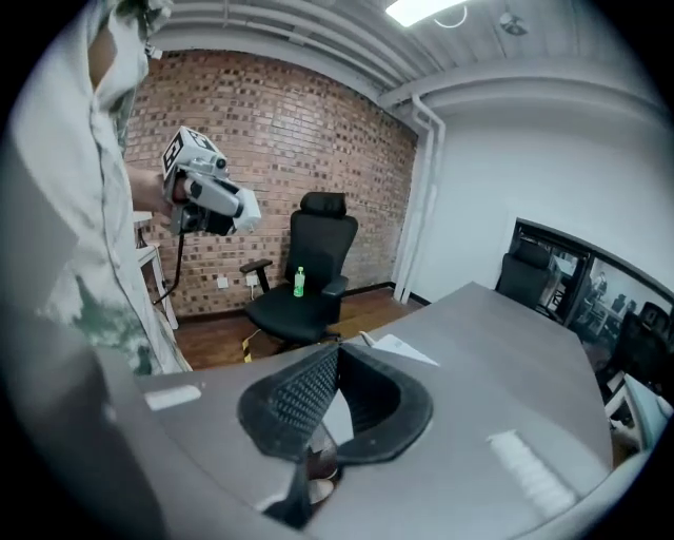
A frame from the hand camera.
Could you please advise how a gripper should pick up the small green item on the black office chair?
Grip it gently around the middle of its body and lift it straight up, so it doesn't tip or get squashed.
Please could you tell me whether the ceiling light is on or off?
The ceiling light is on.
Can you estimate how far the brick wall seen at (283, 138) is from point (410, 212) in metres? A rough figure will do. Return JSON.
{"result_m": 1.7}
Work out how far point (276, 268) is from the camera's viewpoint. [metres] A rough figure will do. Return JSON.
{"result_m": 1.4}
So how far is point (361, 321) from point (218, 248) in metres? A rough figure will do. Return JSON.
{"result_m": 1.4}
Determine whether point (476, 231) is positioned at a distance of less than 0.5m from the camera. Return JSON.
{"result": false}
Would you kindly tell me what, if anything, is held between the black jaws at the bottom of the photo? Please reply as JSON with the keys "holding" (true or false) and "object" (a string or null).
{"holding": false, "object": null}
